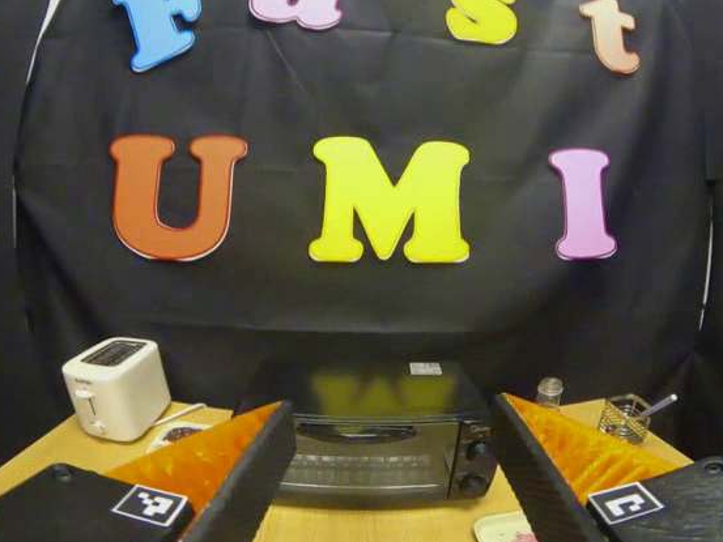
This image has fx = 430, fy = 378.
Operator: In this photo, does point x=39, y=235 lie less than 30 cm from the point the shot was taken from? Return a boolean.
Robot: false
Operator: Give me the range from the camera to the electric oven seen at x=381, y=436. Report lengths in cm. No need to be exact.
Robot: It's 43 cm away.
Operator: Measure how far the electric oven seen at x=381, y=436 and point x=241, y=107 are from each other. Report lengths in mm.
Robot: 745 mm
